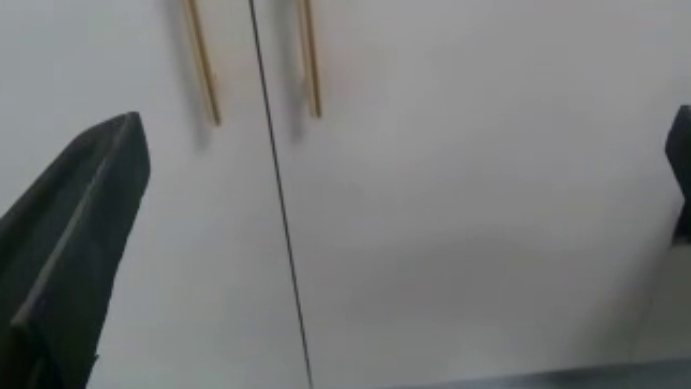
How much extra distance from the camera does pixel column 604, row 110 have compared with pixel column 56, row 7 (centimeters)? Reply in plain English. That's about 12.0 cm.
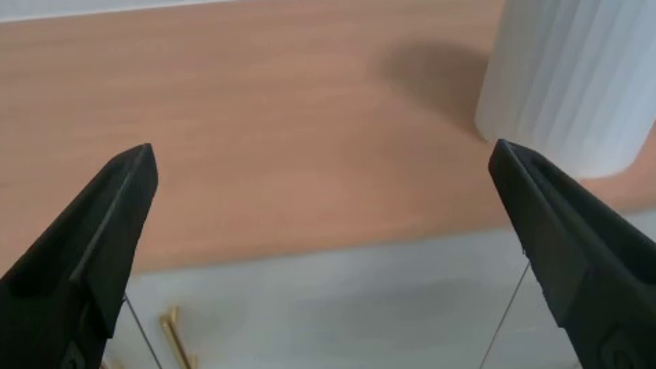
How much extra distance from the camera does pixel column 427, row 84 have compared with pixel column 636, row 81 (centimeters)? Reply in plain English. That's about 20.3 cm.
